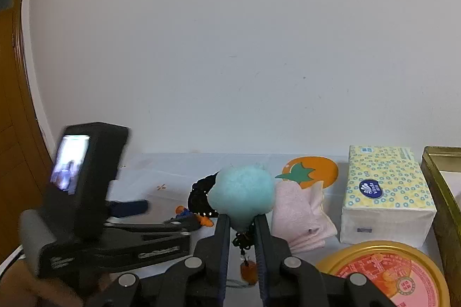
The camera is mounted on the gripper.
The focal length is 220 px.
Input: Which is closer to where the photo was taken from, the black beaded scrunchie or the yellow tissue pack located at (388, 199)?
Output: the yellow tissue pack
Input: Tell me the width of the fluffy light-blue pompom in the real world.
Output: 3.5 centimetres
